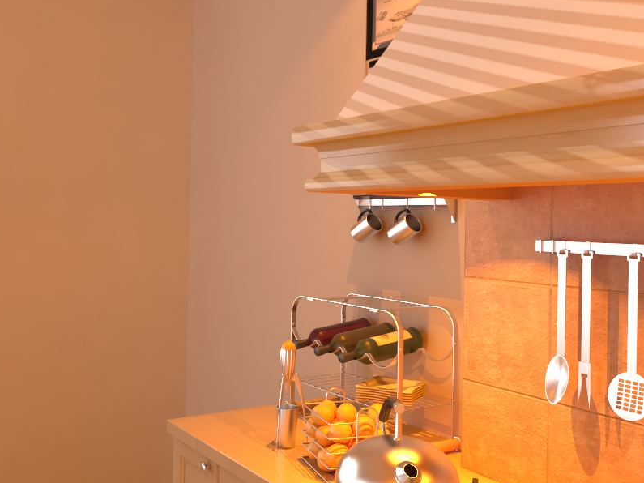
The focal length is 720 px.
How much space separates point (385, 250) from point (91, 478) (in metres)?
1.89

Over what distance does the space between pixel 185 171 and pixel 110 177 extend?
38cm

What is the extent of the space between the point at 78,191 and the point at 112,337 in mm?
687

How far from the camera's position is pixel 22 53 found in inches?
118

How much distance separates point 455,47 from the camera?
1247mm

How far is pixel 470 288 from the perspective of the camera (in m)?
1.81

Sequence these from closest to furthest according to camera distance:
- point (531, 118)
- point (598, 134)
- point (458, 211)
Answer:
point (598, 134) → point (531, 118) → point (458, 211)

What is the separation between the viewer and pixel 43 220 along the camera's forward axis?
3087 mm

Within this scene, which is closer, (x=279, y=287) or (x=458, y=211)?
(x=458, y=211)

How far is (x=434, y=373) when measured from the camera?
2.13 metres

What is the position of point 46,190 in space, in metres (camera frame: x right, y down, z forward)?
(-1.21, -0.22, 3.09)

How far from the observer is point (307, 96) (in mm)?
2662

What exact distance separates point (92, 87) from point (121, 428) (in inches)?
62.1

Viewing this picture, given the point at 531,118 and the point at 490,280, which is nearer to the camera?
the point at 531,118

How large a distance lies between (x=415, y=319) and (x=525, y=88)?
1.28 meters

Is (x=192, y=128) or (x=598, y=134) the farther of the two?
(x=192, y=128)

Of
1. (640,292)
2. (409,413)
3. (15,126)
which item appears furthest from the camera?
(15,126)

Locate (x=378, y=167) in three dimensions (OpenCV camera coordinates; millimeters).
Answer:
(102, -135, 1305)

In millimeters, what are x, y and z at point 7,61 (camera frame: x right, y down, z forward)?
(-1338, -767, 2976)

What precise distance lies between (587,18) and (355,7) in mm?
1498

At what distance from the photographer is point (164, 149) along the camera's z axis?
3.40 metres

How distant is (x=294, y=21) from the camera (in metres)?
2.73

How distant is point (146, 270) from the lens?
337 cm
